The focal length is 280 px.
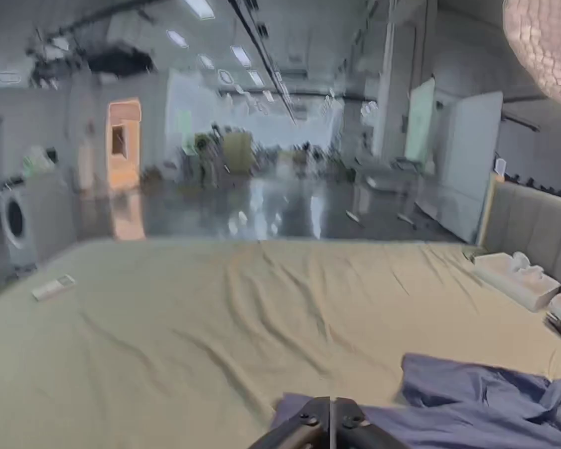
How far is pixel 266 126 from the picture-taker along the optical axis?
6913 mm

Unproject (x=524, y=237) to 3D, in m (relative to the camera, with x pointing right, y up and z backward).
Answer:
(0.958, -0.008, -0.840)

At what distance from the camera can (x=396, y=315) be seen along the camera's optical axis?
60.6 cm

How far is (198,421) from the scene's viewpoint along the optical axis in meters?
0.334

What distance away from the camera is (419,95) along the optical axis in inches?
155.70

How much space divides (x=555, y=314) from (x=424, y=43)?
22.601 ft

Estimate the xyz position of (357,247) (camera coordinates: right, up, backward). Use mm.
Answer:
(307, -88, -1096)

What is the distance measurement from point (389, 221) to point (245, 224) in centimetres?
187.0

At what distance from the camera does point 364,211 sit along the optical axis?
12.962 feet

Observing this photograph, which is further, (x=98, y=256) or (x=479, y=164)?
(x=479, y=164)

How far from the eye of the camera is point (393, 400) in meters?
0.359

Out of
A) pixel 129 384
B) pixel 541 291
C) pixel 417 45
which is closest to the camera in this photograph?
pixel 129 384

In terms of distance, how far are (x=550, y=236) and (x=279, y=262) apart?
0.997 meters

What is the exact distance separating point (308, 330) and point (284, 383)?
0.162 meters

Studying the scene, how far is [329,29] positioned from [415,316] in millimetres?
8142

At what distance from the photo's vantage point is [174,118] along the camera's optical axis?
6.786 m

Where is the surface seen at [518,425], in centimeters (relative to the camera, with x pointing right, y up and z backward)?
(35.0, -29.6, -24.0)

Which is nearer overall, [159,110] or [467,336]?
[467,336]

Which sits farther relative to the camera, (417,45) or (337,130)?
(337,130)

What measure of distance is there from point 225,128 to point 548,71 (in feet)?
22.478

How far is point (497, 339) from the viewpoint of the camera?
0.483 m

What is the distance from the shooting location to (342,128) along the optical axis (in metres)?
6.941

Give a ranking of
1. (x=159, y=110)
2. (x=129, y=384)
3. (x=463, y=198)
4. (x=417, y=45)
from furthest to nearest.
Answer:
(x=159, y=110), (x=417, y=45), (x=463, y=198), (x=129, y=384)
